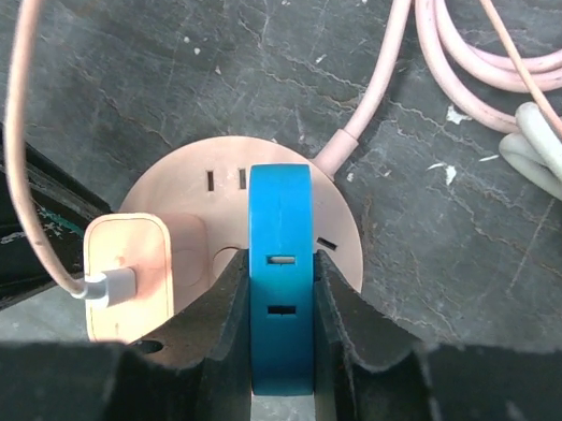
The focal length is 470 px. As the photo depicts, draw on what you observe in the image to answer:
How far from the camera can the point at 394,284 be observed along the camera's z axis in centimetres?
19.9

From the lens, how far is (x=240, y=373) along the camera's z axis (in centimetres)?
10.8

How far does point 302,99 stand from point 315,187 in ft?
0.137

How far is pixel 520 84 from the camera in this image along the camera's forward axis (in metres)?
0.183

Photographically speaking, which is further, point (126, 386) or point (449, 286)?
point (449, 286)

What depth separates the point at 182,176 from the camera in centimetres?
17.7

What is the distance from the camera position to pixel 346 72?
20.2 centimetres

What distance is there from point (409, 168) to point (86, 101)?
0.494 ft

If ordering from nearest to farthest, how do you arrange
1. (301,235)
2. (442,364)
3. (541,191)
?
(442,364) < (301,235) < (541,191)

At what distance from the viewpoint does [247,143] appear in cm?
17.6

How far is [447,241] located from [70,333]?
6.91 inches

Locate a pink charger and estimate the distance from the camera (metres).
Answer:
(129,272), 0.135 metres

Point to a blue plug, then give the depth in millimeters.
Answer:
(281, 216), 121 millimeters

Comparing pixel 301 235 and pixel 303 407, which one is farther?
pixel 303 407

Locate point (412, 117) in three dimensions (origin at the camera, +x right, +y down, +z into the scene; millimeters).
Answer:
(57, -40, 199)

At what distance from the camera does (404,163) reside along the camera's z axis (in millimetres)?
199

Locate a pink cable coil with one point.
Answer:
(522, 23)

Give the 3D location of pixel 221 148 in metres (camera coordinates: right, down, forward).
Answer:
(-0.022, -0.023, 0.176)

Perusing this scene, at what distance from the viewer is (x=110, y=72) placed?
21.5 cm
